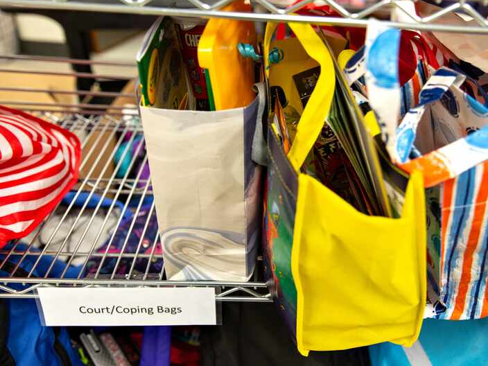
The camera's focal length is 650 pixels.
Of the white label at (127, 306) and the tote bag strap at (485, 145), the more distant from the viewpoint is the white label.
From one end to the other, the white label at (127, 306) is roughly 7 inches.
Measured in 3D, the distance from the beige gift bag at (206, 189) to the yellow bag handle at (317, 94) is 6 inches.
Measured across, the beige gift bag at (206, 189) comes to 4 inches.
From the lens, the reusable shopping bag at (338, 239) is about 21 inches away.
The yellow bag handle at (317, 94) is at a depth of 22 inches.
